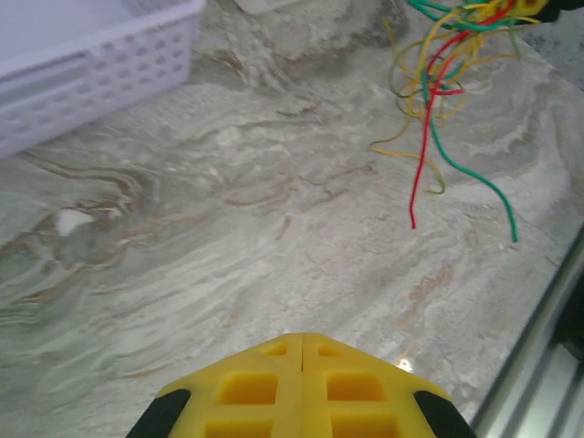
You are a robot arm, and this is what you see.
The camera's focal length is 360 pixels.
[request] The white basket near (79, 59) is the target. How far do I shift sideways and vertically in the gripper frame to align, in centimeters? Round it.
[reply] left 13 cm; up 7 cm
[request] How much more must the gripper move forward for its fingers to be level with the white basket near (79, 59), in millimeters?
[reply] 160 mm
